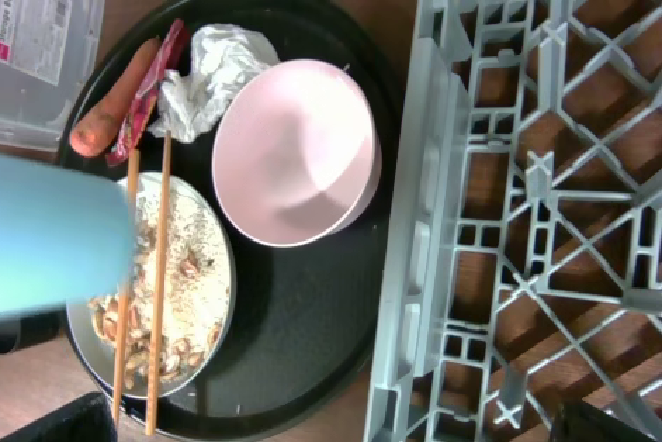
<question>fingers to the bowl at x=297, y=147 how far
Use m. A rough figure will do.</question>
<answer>0.27 metres</answer>
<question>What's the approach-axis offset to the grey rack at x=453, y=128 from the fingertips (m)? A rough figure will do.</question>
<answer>0.18 metres</answer>
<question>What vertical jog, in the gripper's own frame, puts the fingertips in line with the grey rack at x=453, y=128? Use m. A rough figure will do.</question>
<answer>Up: 0.03 metres</answer>
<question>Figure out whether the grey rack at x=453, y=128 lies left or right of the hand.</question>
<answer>Right</answer>
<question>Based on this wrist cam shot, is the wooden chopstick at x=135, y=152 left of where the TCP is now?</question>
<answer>Yes</answer>
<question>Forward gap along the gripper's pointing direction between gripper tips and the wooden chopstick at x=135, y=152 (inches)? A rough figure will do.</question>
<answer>12 inches</answer>
